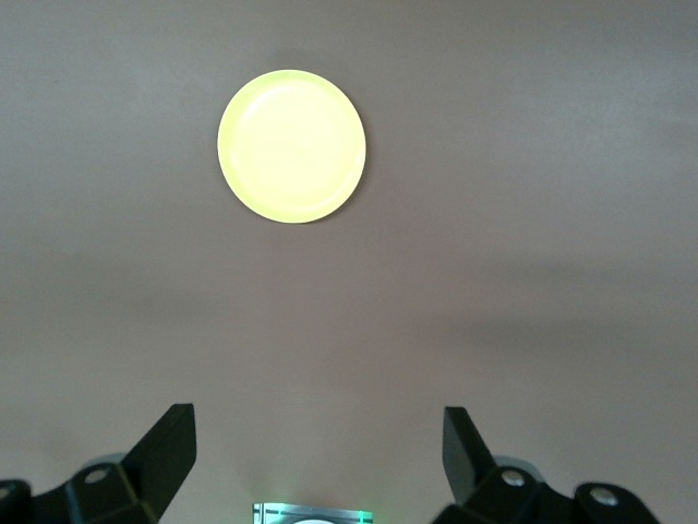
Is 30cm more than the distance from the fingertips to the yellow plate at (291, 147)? No.
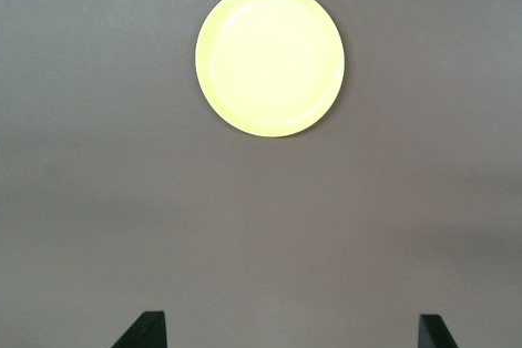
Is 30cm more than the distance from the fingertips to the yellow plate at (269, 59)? No.
